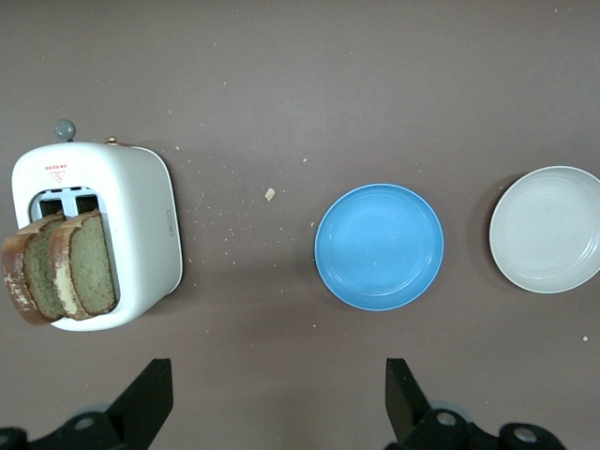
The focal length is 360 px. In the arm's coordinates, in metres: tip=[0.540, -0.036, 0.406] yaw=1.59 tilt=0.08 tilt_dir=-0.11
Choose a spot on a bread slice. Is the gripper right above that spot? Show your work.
Bread slice: at (25, 262)
Spot straight below the gripper: (299, 224)
Offset right in the picture: about -0.260 m
Offset up in the picture: about 0.002 m
Picture right, in the arm's axes = (cos(yaw), sin(yaw)) = (cos(1.59), sin(1.59)) = (-0.019, 1.000)
Picture up, in the arm's axes = (-sin(yaw), cos(yaw)) = (-1.000, -0.019)
Move = offset right * picture right + offset up * picture up = -0.260 * (-0.019, 1.000) + 0.002 * (-1.000, -0.019) = (0.003, -0.260) m
Target = tip + move = (0.540, -0.036) + (0.003, -0.260) = (0.543, -0.296) m
Length of the move = sqrt(0.003^2 + (-0.260)^2) = 0.260 m
Lined up (within 0.02 m)? 0.260 >= 0.02, so no
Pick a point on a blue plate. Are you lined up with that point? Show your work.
Blue plate: at (380, 238)
Spot straight below the gripper: (299, 224)
Offset right in the picture: about 0.127 m
Offset up in the picture: about -0.023 m
Picture right, in the arm's axes = (cos(yaw), sin(yaw)) = (cos(1.59), sin(1.59)) = (-0.019, 1.000)
Picture up, in the arm's axes = (-sin(yaw), cos(yaw)) = (-1.000, -0.019)
Move = offset right * picture right + offset up * picture up = 0.127 * (-0.019, 1.000) + (-0.023) * (-1.000, -0.019) = (0.021, 0.127) m
Target = tip + move = (0.540, -0.036) + (0.021, 0.127) = (0.561, 0.091) m
Length of the move = sqrt(0.021^2 + 0.127^2) = 0.129 m
Lined up (within 0.02 m)? 0.129 >= 0.02, so no
